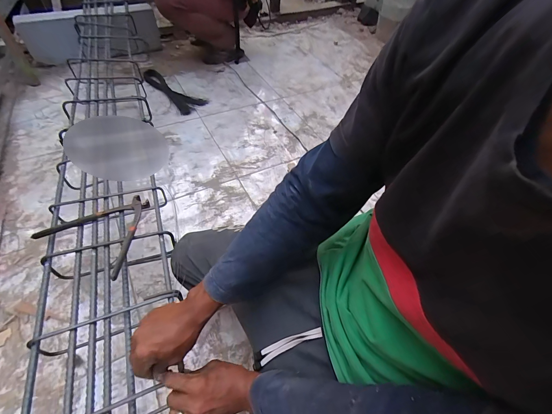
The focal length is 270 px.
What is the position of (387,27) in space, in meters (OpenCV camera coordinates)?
(0.656, -1.057, 1.617)

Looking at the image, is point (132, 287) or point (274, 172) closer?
point (132, 287)

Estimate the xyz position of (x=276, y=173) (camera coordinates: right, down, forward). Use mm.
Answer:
(0, -121, 1001)

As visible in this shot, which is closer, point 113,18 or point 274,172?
point 274,172

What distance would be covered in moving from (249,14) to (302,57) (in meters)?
0.37

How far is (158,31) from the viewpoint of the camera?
166.1 centimetres

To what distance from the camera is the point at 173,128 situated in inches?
44.82

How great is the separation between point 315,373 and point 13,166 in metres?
1.18

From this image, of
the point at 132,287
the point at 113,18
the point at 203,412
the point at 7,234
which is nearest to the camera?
the point at 203,412

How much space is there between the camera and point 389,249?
272 millimetres

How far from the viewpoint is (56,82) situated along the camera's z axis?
1315 millimetres

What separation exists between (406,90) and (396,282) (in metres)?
0.18

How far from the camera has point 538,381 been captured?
16.0 centimetres

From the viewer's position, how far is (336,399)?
0.31 metres

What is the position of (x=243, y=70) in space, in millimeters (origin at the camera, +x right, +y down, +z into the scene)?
(-174, -732, 1476)

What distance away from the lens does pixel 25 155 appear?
3.256 ft

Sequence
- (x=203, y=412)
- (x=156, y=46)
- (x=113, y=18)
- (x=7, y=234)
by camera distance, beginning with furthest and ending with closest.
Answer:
(x=156, y=46) > (x=113, y=18) > (x=7, y=234) > (x=203, y=412)

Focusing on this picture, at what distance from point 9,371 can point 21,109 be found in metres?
1.10

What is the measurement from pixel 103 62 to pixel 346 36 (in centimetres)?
148.3

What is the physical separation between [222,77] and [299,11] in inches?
44.62

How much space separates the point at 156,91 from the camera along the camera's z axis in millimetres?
1290

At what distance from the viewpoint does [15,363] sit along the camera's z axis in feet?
1.97

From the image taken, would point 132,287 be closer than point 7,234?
Yes
